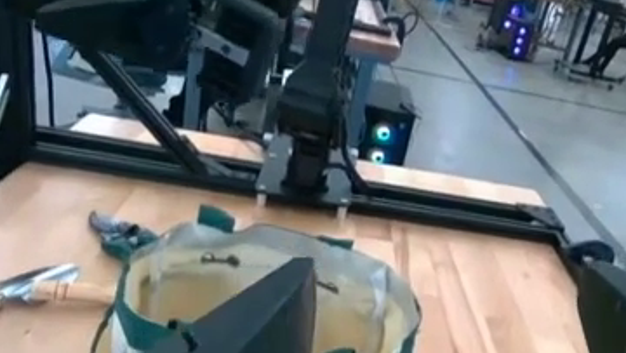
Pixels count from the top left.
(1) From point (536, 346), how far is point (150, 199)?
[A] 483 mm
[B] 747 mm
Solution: [A] 483 mm
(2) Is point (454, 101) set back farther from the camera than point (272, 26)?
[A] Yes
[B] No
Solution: [A] Yes
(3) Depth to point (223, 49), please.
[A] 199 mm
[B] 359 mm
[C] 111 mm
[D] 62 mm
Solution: [B] 359 mm
